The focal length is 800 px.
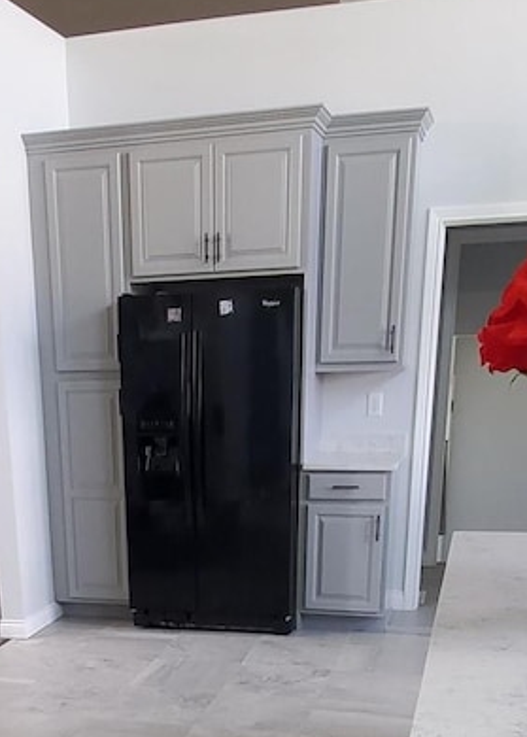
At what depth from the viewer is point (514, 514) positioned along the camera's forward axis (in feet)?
16.9

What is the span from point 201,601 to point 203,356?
120 cm

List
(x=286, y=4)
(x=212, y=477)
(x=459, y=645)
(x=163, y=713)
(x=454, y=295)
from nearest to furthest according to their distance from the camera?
(x=459, y=645) < (x=163, y=713) < (x=212, y=477) < (x=454, y=295) < (x=286, y=4)

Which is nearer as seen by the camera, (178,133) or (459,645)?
(459,645)

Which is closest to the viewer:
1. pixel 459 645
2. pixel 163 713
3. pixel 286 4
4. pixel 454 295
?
pixel 459 645

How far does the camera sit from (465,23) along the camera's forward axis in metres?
3.86

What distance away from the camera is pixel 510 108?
3.88 metres

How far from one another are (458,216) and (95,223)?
1.73 metres

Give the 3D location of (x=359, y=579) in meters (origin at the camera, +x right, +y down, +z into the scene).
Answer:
(0.42, 0.98, 3.91)

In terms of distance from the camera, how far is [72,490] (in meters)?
3.96

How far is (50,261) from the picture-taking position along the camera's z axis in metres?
3.84

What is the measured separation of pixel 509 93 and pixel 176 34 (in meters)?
1.64

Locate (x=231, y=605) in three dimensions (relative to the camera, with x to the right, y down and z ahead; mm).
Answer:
(-175, 1122, 3885)

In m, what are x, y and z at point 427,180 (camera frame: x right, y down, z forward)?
(0.77, -0.92, 4.00)

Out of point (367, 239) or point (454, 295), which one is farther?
point (454, 295)

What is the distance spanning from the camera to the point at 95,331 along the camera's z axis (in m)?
3.86

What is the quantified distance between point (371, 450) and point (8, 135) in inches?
92.1

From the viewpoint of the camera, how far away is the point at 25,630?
384cm

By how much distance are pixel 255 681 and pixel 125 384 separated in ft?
4.60

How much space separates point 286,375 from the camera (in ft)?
12.0

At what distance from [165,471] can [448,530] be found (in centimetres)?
218

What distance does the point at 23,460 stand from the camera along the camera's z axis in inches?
148
